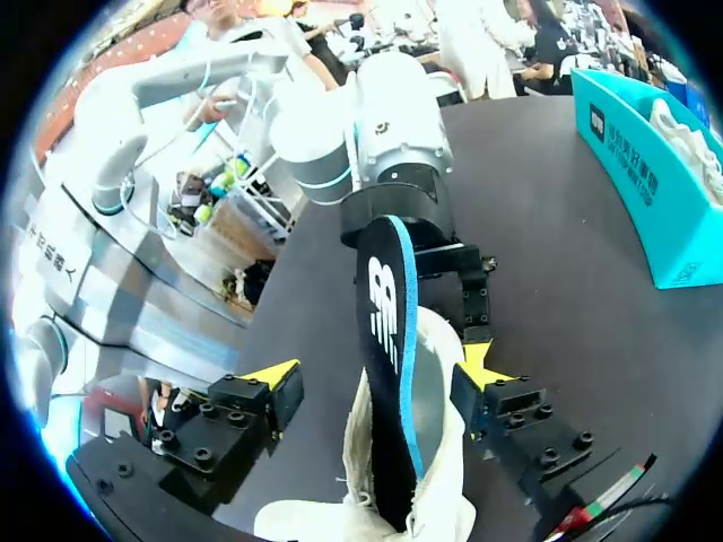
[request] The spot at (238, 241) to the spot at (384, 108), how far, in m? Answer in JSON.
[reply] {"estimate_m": 1.963}
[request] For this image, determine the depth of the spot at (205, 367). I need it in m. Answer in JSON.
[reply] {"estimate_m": 0.542}
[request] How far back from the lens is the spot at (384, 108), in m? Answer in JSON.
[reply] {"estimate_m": 0.190}
